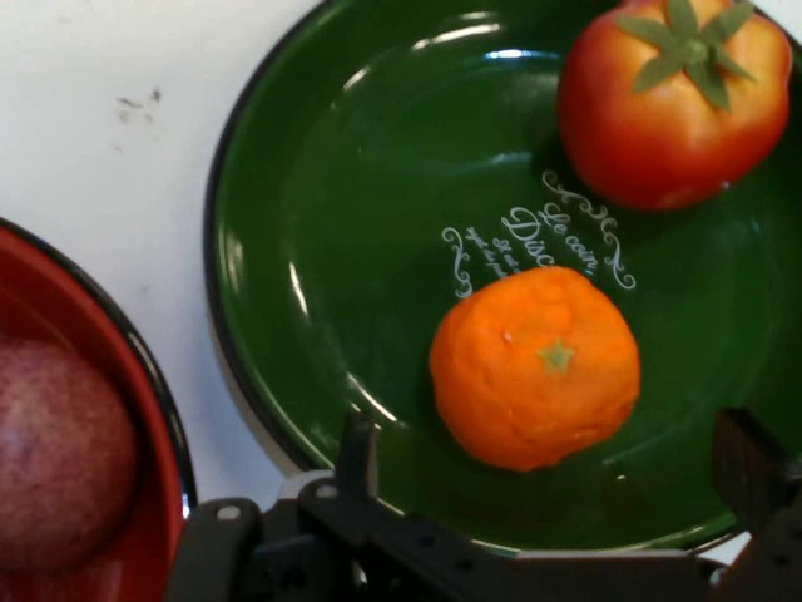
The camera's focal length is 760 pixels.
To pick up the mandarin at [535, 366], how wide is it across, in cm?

Best guess: 6.2 centimeters.

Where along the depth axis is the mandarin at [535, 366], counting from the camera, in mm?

That's 211 millimeters.

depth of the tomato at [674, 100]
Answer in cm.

Approximately 23.0 centimeters.

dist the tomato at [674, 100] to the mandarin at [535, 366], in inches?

That's roughly 3.6 inches.

